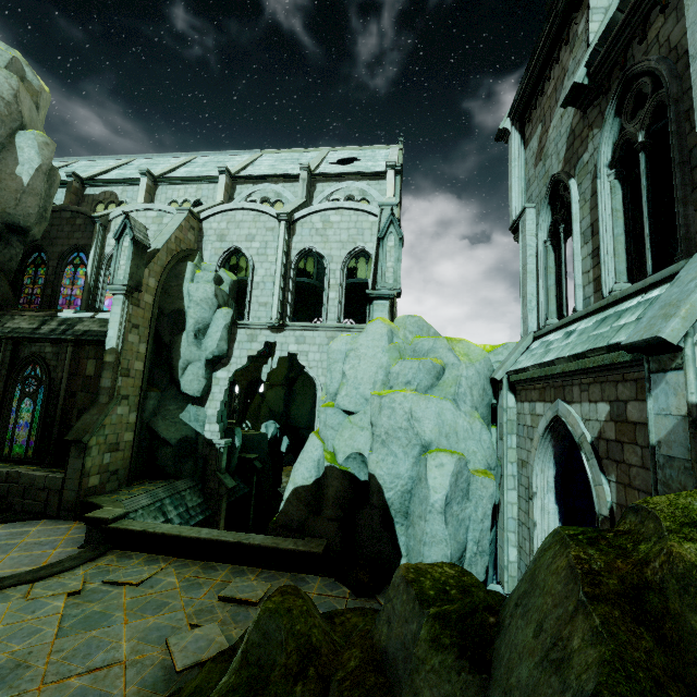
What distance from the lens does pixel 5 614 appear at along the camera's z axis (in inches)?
304

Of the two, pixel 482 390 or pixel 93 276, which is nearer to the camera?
pixel 482 390

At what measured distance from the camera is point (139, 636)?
731 centimetres

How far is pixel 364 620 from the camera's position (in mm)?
5738

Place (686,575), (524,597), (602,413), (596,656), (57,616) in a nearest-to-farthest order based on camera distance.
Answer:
(596,656) → (686,575) → (524,597) → (602,413) → (57,616)

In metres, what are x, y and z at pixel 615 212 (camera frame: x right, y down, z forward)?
(5.58, -2.83, 7.28)

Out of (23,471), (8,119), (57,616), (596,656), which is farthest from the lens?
(8,119)

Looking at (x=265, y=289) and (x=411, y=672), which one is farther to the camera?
(x=265, y=289)

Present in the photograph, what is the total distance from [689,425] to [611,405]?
2106mm

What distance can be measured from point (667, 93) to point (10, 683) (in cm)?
1495

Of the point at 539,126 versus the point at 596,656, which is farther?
the point at 539,126

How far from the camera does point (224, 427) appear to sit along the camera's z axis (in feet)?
65.7

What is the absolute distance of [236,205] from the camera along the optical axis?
20844 mm

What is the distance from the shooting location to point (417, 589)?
4020 millimetres

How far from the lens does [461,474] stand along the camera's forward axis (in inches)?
368

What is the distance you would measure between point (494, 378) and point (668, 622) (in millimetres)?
8938

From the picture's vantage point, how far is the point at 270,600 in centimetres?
507

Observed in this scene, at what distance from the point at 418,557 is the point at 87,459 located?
1326 cm

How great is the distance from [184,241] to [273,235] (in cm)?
498

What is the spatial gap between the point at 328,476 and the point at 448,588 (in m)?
8.20

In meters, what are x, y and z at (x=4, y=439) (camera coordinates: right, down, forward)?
(-15.93, 4.22, 16.16)

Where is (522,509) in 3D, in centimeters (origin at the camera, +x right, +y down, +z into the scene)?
(484, 447, 970)

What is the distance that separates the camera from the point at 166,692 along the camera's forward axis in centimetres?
598
